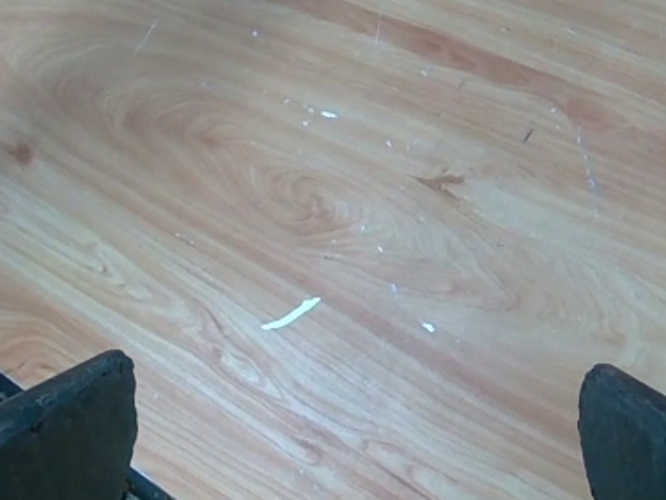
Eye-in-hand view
1. Ranking the surface at (116,77) and the surface at (638,351) by distance from the camera, which comes out farther? Reply in plain English.
Between the surface at (116,77) and the surface at (638,351), the more distant from the lens is the surface at (116,77).
2. Please tell me the depth of the surface at (526,289) as seen from the camera. Reply in plain English.
Relative to the camera, the surface at (526,289) sits at a depth of 346 millimetres.
3. Say whether the surface at (54,48) is located less than 700 millimetres from the camera that shot this. True or false?
True
4. what depth is the surface at (592,266) at
Reply in plain English.
The range from the camera to the surface at (592,266) is 338 millimetres.
